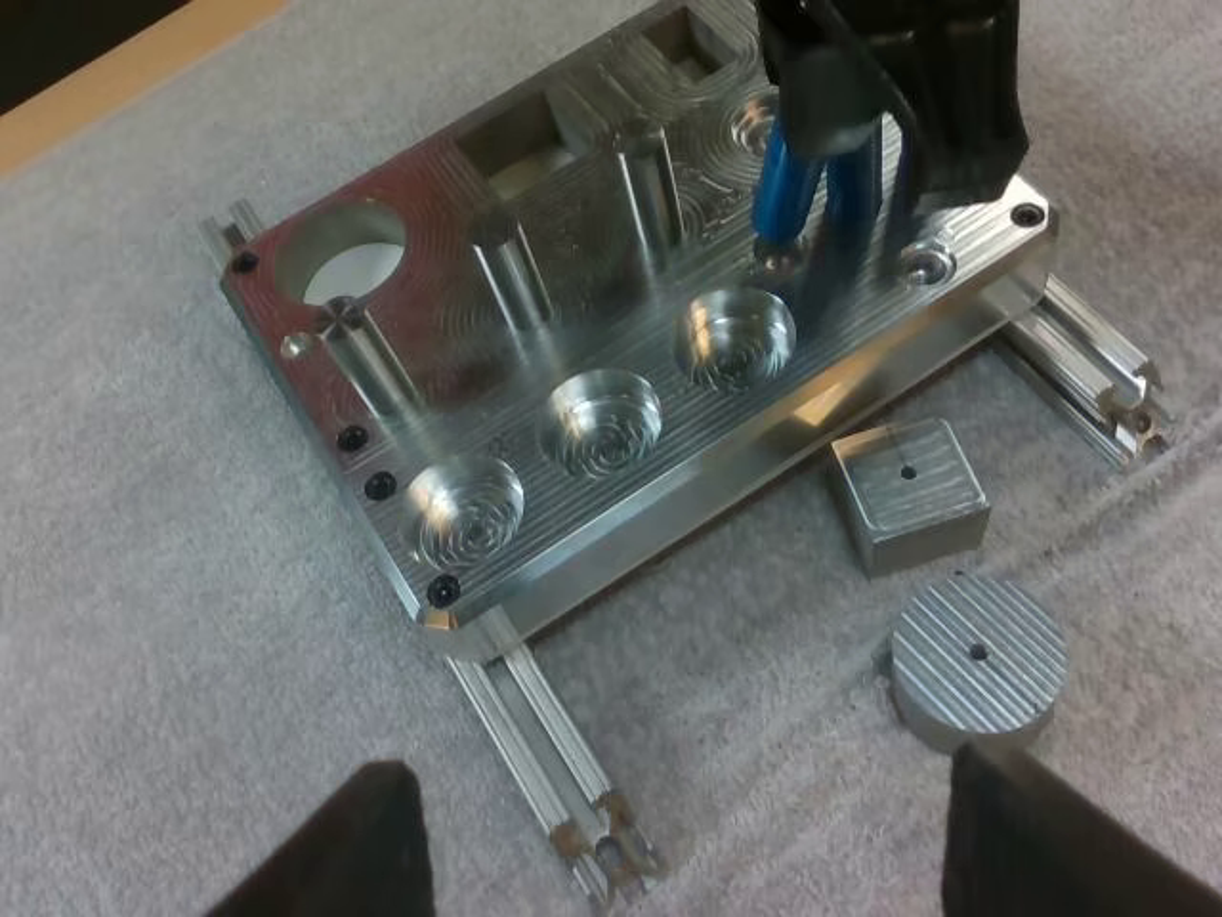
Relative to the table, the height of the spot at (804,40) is 0.179 m.
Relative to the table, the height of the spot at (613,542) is 0.045 m.
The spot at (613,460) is 0.054 m above the table.
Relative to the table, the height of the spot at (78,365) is 0.000 m.
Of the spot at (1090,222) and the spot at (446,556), the spot at (1090,222) is lower.
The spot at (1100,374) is 0.022 m above the table.
